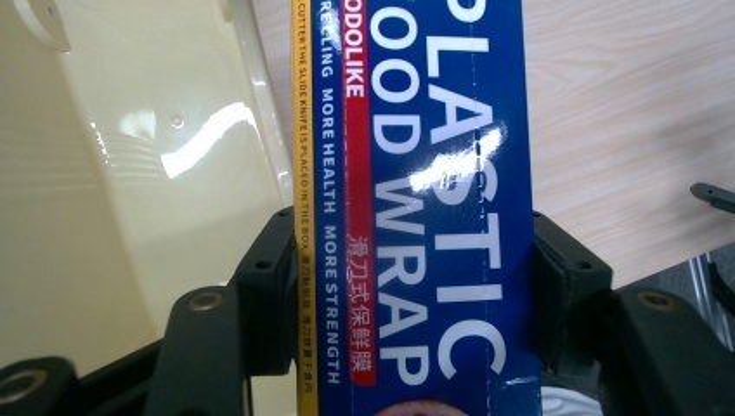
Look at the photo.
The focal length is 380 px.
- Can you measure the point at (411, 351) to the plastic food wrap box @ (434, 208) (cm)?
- 3.1 cm.
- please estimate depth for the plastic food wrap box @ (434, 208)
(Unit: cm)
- 8.3 cm.
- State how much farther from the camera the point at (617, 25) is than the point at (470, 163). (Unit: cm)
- 30.2 cm.
